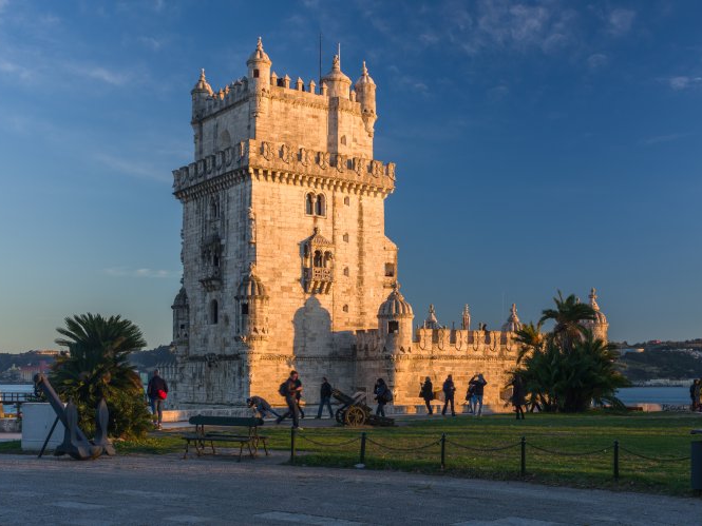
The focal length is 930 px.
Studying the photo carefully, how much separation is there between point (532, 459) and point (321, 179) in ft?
102

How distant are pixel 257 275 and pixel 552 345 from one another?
15046 millimetres

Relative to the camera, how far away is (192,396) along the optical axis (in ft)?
165

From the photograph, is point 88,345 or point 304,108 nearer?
point 88,345

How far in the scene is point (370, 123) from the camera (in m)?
52.3

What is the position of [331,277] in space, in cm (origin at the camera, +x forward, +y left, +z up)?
(4858, 99, -77)

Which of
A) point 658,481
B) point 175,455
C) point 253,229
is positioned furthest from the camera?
point 253,229

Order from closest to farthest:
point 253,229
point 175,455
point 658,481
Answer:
point 658,481 < point 175,455 < point 253,229

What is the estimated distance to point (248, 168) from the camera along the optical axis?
46.4 meters

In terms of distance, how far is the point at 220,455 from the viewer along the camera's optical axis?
71.9 ft

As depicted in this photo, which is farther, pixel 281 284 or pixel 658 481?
pixel 281 284

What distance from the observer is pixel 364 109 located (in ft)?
171

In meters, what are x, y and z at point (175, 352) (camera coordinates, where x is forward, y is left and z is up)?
(51.61, 9.66, -4.95)

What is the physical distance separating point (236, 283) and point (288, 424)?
15243 millimetres

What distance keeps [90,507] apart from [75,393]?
442 inches

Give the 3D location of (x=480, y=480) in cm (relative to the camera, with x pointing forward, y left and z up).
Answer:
(1750, -244, -408)

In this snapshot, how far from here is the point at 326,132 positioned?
50.6 m

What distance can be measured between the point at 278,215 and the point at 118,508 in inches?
1353

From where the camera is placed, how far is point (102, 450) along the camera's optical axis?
21897 mm

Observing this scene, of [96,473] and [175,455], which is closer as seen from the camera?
[96,473]

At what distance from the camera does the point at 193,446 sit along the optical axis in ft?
77.2

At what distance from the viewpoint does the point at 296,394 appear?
31170 millimetres

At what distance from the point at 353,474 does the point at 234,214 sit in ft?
102
